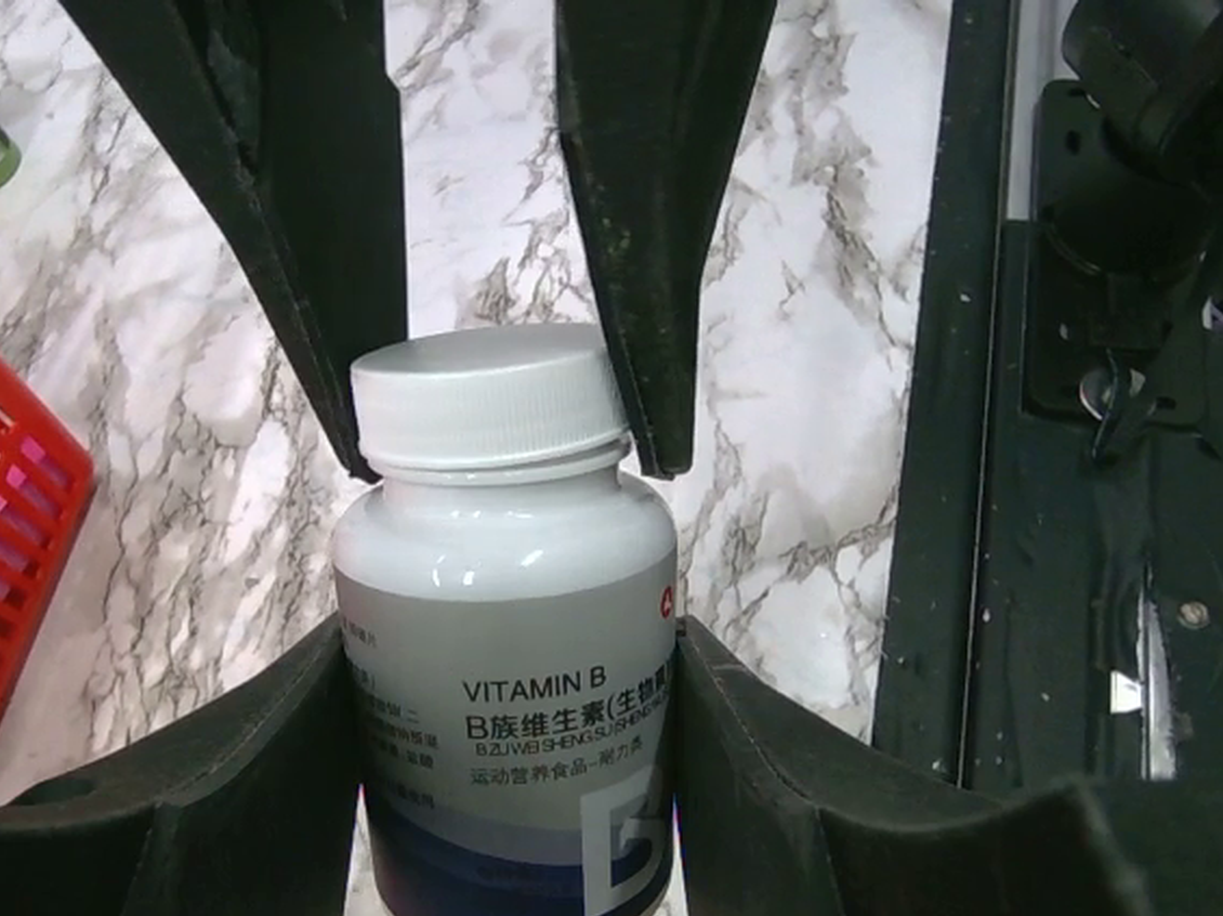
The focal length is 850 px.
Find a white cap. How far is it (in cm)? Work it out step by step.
Pixel: (488, 401)
Endpoints: (358, 416), (615, 381)
Apparent span = sqrt((615 - 358)**2 + (416 - 381)**2) = 259 px
Physical span ~ 3.4 cm
Depth = focal length * physical span / apparent span = 850 * 3.4 / 259 = 11.2 cm
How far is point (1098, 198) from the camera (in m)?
0.367
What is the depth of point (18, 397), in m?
0.353
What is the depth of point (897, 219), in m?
0.422
